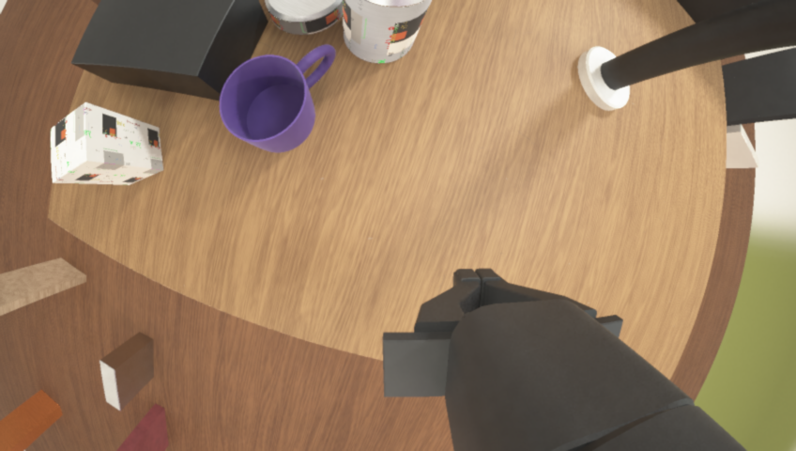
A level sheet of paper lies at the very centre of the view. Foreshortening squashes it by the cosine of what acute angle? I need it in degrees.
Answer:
10
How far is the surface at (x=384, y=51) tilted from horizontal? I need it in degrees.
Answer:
90
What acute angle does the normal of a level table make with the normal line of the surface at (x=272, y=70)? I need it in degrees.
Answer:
89
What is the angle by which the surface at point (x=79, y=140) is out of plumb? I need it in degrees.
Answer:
90
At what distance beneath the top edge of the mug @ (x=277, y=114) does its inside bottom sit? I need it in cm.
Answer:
6
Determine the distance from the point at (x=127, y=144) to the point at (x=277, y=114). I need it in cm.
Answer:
15
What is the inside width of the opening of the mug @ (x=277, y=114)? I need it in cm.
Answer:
7
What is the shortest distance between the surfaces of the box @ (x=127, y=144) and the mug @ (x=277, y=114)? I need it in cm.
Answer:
11
